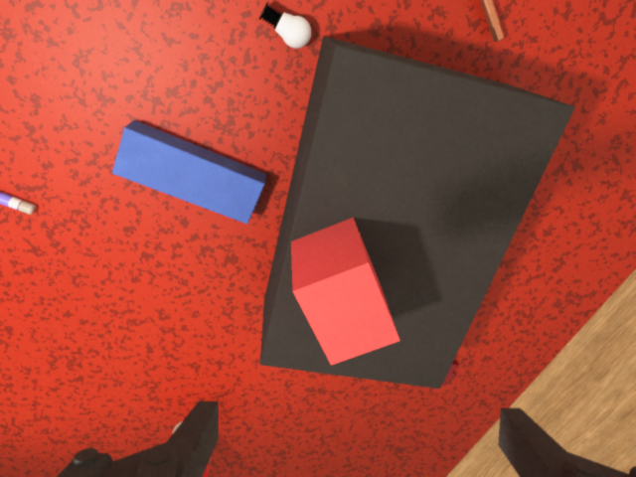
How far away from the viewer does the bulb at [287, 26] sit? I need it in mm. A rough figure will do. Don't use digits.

Two hundred eighty-four millimetres

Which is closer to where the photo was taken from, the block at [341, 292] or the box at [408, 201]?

The block

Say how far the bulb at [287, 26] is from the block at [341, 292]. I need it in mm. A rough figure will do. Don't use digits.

One hundred seventy-three millimetres

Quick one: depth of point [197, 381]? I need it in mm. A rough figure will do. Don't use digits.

Four hundred thirty-four millimetres

